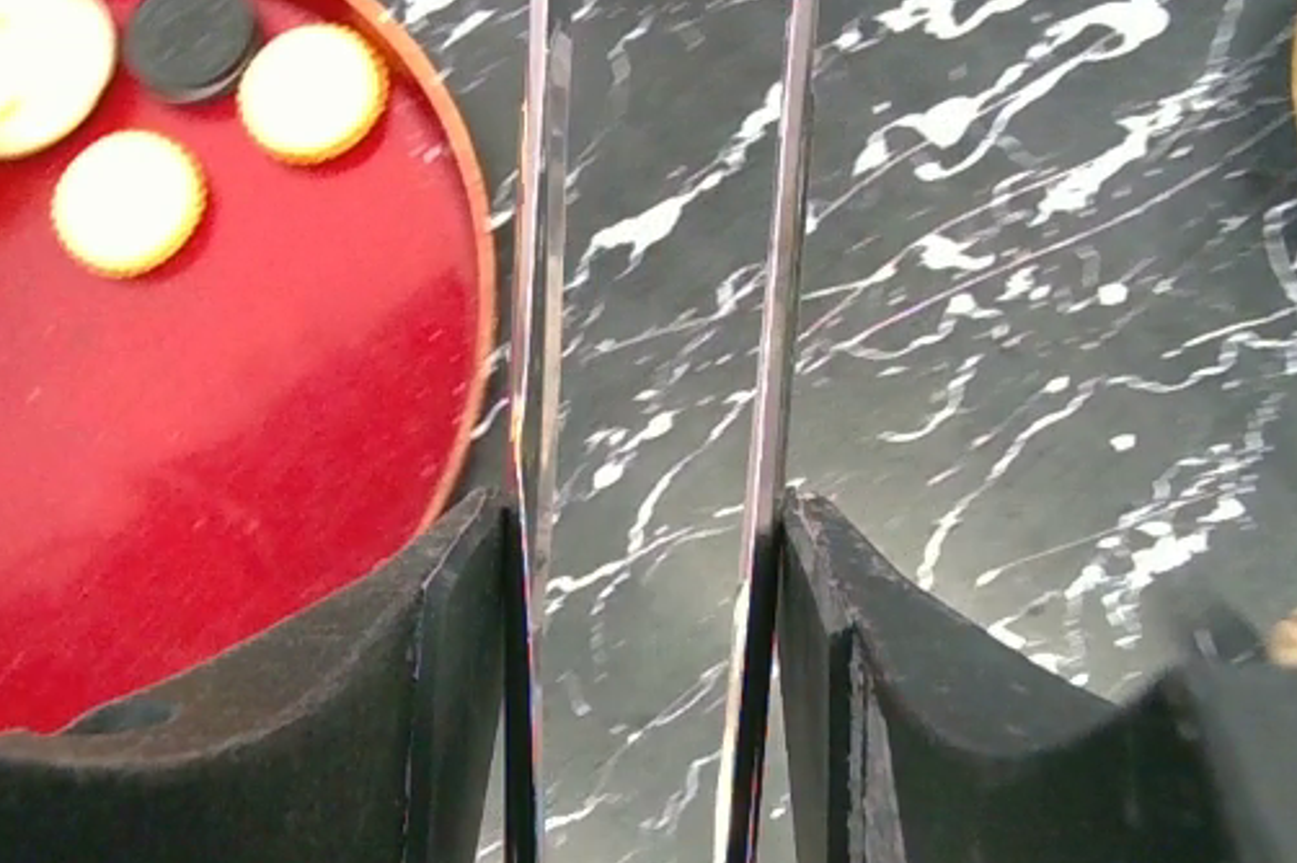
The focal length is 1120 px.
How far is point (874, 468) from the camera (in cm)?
35.2
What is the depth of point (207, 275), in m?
0.377
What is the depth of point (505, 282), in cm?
37.1
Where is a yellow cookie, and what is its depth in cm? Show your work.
Location: (130, 187)
Edges: (75, 256), (183, 148)
Size in the image = sqrt((183 - 75)^2 + (256 - 148)^2) = 153 px
Actual size ≈ 5.0 cm
Distance from the camera = focal length * actual size / size in the image = 1120 * 5.0 / 153 = 36.6 cm
